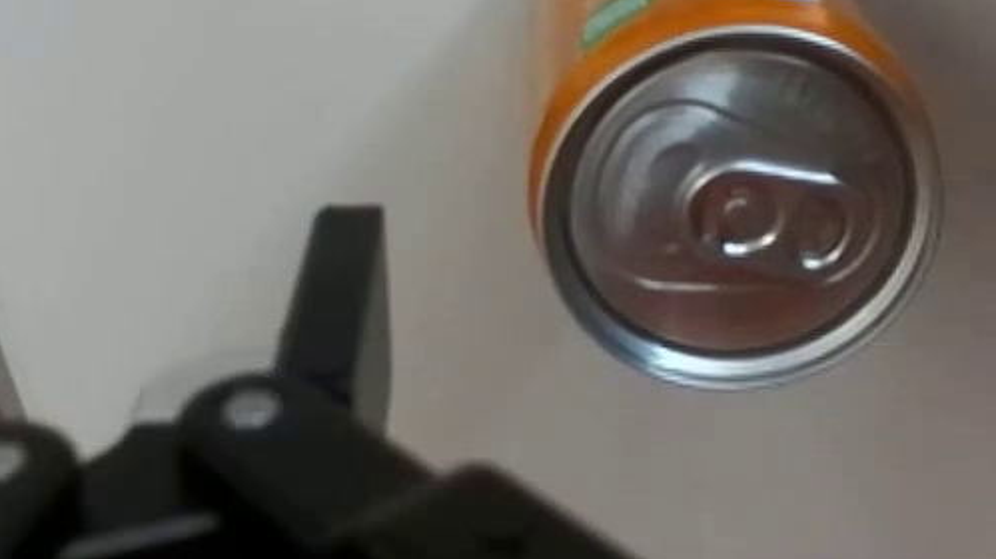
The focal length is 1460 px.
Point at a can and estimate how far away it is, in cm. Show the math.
Pixel: (735, 178)
Opposite edges: (539, 113), (930, 131)
Apparent size = √((930 - 539)² + (131 - 113)²) = 391 px
Real size ≈ 5.0 cm
Depth = focal length · real size / apparent size = 1460 · 5.0 / 391 = 18.7 cm
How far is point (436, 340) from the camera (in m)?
0.316
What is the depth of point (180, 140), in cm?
30.0
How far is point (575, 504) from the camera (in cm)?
33.2
